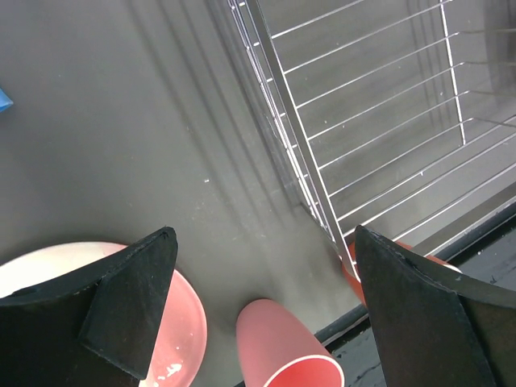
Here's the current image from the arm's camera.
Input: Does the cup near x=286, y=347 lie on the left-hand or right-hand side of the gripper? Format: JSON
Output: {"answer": "right"}
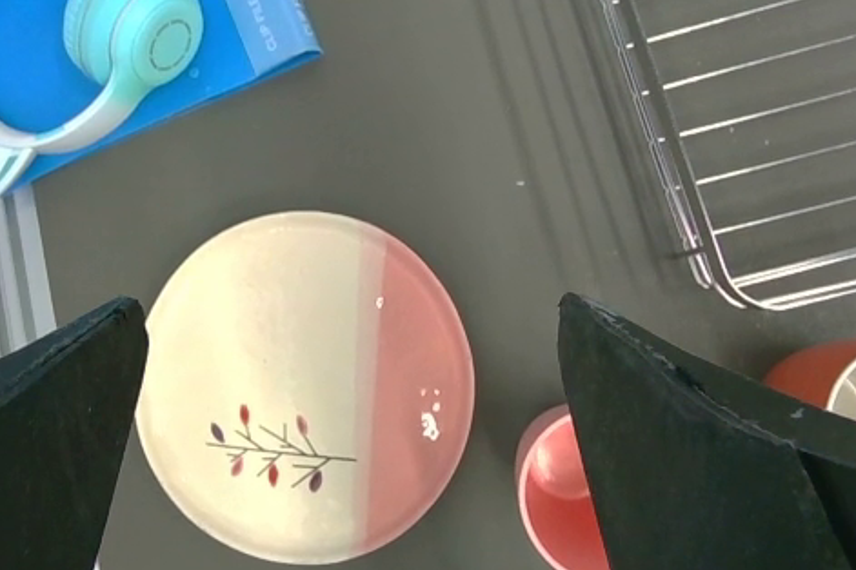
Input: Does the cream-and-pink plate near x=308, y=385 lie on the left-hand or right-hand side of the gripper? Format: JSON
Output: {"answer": "left"}
